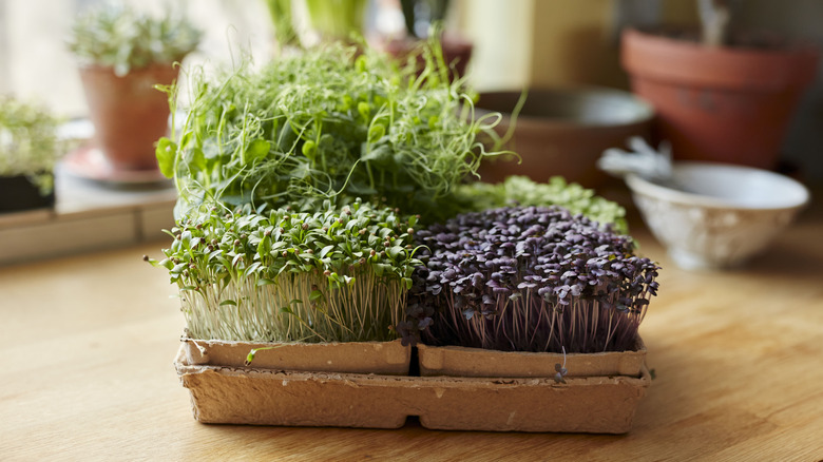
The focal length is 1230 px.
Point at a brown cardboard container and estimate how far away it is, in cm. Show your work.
Pixel: (412, 401)
Opposite edges: (184, 384), (635, 405)
Size in the image = sqrt((635 - 184)^2 + (405 - 384)^2) = 451 px
Physical size: about 23.7 cm
Distance = focal length * physical size / size in the image = 1230 * 23.7 / 451 = 64.6 cm
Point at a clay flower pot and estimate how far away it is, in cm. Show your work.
Pixel: (719, 95)
Opposite edges: (624, 68), (790, 114)
Size in the image = sqrt((790 - 624)^2 + (114 - 68)^2) = 172 px
Physical size: about 13.9 cm
Distance = focal length * physical size / size in the image = 1230 * 13.9 / 172 = 99.4 cm
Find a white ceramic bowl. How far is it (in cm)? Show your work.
Pixel: (716, 212)
Opposite edges: (643, 214), (807, 201)
Size in the image = sqrt((807 - 643)^2 + (214 - 201)^2) = 165 px
Physical size: about 11.7 cm
Distance = focal length * physical size / size in the image = 1230 * 11.7 / 165 = 87.2 cm
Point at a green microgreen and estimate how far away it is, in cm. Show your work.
Pixel: (328, 132)
Opposite edges: (160, 141), (496, 119)
Size in the image = sqrt((496 - 160)^2 + (141 - 119)^2) = 337 px
Physical size: about 18.8 cm
Distance = focal length * physical size / size in the image = 1230 * 18.8 / 337 = 68.6 cm
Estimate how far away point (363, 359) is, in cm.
63.6
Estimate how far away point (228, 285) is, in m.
0.634
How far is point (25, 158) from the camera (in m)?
0.844
